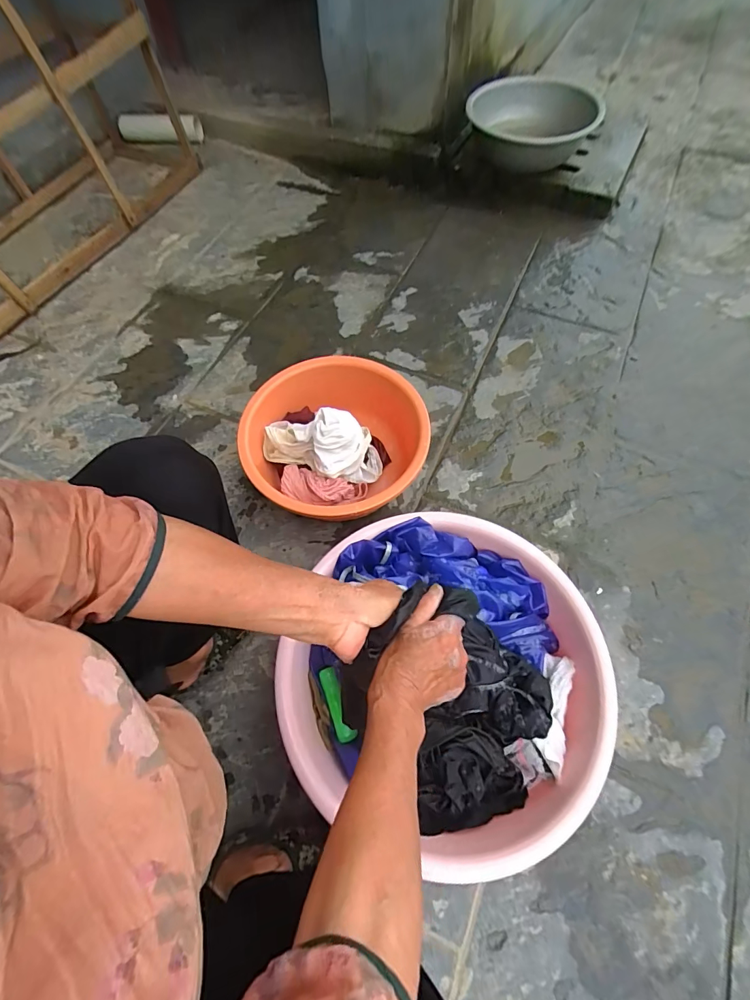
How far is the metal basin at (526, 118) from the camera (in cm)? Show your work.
Opposite edges: (465, 113), (605, 113)
Actual size: about 42.7 cm
Size in pixels = 605 - 465 = 140 px
Focal length: about 410 px
Depth = focal length * actual size / size in pixels = 410 * 42.7 / 140 = 125.0 cm
